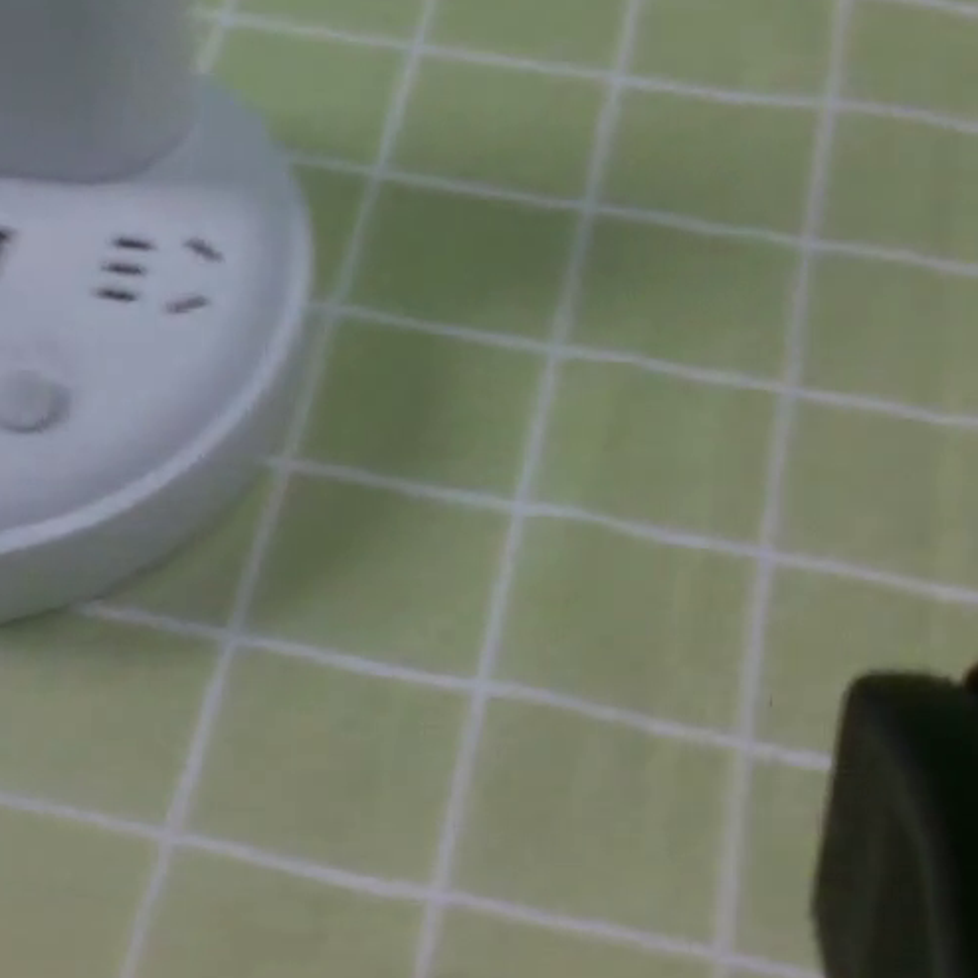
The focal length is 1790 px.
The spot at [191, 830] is 0.0cm above the work surface.
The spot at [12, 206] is 3.1cm above the work surface.
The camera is 31.7cm above the work surface.
